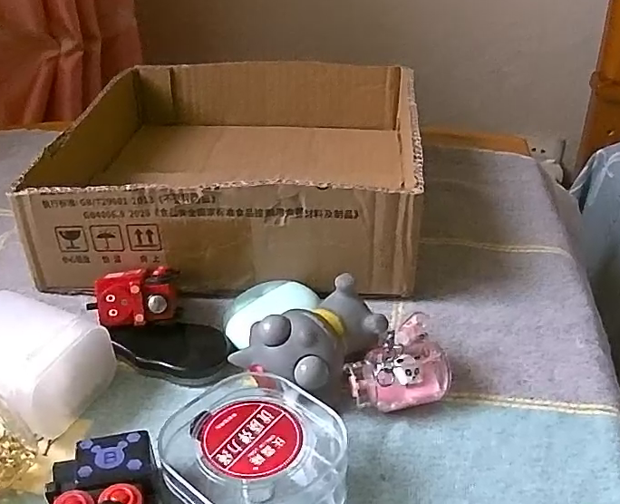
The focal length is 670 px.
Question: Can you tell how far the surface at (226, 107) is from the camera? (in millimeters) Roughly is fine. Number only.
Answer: 611

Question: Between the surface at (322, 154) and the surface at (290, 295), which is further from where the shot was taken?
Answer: surface at (322, 154)

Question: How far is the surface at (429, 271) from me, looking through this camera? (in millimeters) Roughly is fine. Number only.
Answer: 449

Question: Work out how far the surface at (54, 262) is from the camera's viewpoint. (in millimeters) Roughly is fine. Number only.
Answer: 416

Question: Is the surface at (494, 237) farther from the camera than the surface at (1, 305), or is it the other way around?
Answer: surface at (494, 237)

